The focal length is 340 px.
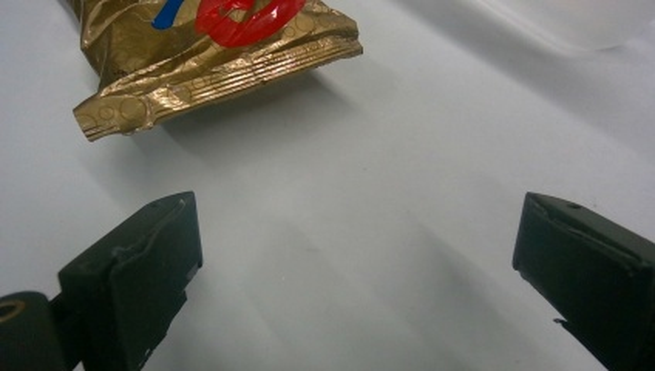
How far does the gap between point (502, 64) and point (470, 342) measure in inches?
5.07

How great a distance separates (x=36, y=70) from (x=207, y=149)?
0.09 m

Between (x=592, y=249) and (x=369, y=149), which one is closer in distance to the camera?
(x=592, y=249)

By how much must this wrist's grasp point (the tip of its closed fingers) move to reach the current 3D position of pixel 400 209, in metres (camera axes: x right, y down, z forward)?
(0.019, 0.003, 0.016)

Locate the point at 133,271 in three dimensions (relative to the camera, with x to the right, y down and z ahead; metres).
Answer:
(-0.036, 0.016, 0.061)

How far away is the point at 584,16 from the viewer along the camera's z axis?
0.18 m

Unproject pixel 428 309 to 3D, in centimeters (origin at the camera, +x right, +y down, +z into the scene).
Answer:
(3.5, 4.2, 11.4)

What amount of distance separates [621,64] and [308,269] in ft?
0.60

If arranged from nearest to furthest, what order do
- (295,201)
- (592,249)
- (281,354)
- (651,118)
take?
1. (592,249)
2. (281,354)
3. (295,201)
4. (651,118)

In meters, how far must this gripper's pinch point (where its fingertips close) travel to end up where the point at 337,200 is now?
0.02

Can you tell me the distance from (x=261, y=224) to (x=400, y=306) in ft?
0.19

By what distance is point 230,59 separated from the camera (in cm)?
11.2

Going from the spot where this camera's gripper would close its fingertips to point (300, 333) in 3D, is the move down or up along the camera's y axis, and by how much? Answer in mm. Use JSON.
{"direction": "down", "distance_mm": 42}

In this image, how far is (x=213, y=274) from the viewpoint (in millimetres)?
116

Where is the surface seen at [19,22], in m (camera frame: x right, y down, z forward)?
(-0.149, -0.079, 0.163)

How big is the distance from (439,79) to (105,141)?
0.487 ft

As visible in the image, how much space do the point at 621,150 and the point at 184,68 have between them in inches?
7.04

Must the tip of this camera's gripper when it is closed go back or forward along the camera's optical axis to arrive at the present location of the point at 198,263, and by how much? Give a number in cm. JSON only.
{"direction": "back", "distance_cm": 2.7}

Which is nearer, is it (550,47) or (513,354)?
(513,354)

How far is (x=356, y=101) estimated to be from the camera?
150 mm

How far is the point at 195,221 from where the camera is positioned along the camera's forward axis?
84mm

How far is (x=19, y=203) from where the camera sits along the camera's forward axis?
124 millimetres

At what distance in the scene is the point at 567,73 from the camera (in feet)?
0.53

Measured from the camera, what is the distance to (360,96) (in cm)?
15.1

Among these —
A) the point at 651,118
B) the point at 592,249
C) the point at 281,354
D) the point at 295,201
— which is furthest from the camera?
the point at 651,118

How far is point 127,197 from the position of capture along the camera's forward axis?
12.7 cm
